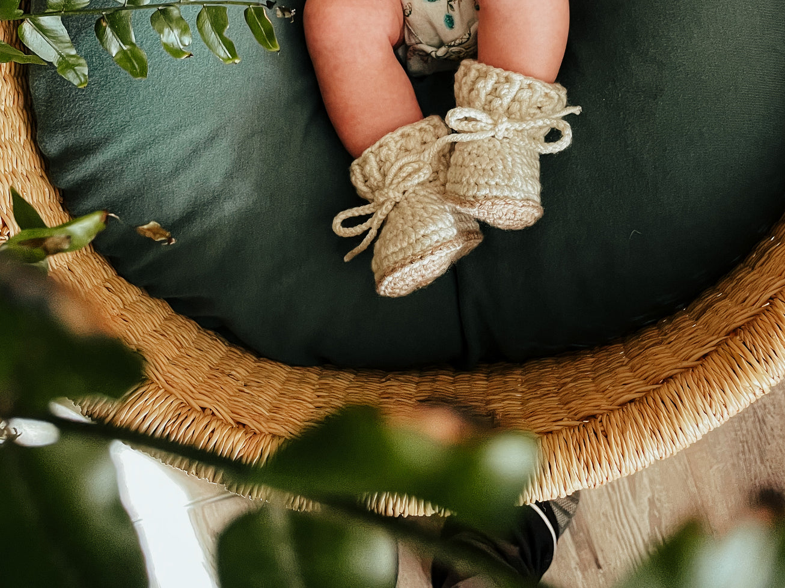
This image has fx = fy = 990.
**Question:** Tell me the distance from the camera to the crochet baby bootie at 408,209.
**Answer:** 19.7 in

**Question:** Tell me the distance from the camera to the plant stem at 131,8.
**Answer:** 15.2 in

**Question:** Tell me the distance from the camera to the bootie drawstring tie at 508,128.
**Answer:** 19.7 in

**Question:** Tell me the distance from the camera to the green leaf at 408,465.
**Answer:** 8.9 in

